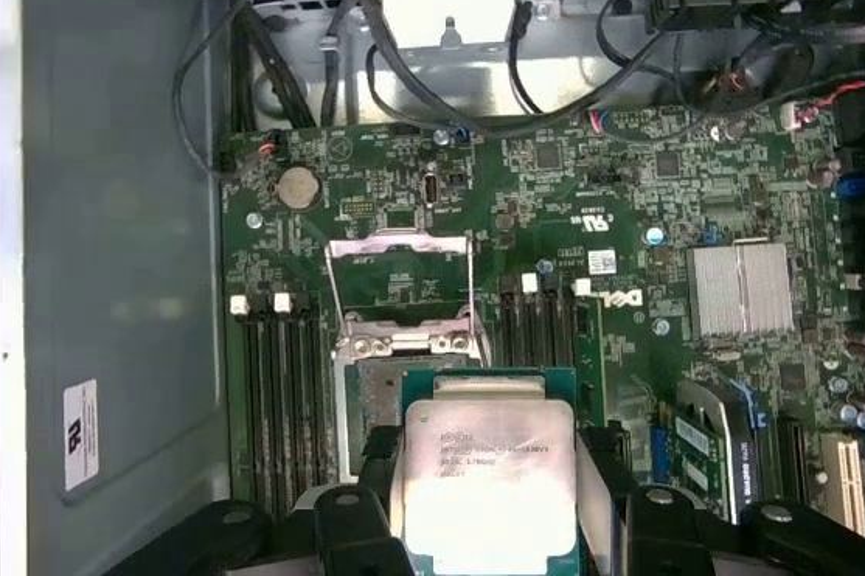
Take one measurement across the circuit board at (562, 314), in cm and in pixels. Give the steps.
Real size ≈ 29.6 cm
Opposite edges: (230, 300), (854, 327)
Size in the image = √((854 − 230)² + (327 − 300)²) = 625 px
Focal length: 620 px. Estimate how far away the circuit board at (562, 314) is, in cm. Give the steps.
Depth = focal length × real size ÷ size in the image = 620 × 29.6 ÷ 625 = 29.4 cm
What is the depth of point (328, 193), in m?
0.30
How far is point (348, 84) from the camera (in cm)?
32.2
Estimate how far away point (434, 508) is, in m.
0.15
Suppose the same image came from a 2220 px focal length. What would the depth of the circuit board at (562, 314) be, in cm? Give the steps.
Depth = focal length × real size ÷ size in the image = 2220 × 29.6 ÷ 625 = 105.1 cm
